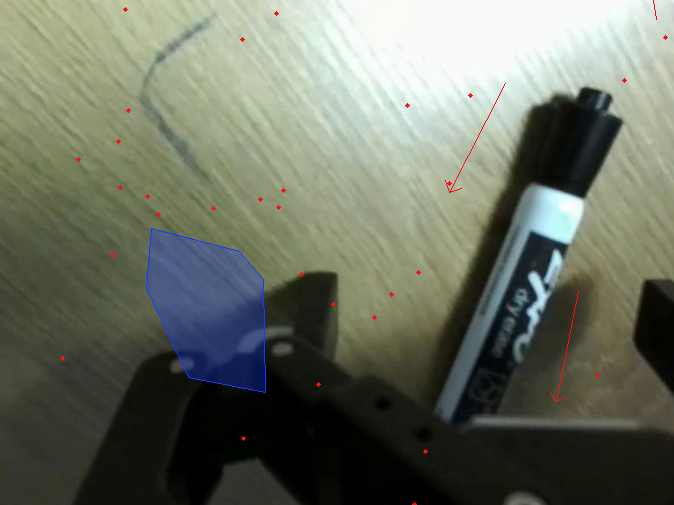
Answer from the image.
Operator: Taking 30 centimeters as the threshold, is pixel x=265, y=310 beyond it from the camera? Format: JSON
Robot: {"result": false}
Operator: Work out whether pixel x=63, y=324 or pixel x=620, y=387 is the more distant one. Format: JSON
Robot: {"result": "pixel x=620, y=387"}
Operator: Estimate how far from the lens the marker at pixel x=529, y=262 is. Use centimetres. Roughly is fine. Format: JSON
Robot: {"result_cm": 16}
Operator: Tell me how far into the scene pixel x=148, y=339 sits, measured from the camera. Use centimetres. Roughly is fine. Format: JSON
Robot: {"result_cm": 17}
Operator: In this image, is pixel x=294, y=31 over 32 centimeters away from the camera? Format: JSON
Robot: {"result": false}
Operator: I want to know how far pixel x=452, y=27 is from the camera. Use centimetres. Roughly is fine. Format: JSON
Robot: {"result_cm": 16}
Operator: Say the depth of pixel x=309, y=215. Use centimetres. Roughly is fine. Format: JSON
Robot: {"result_cm": 17}
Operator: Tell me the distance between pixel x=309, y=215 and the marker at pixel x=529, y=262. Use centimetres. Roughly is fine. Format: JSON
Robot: {"result_cm": 7}
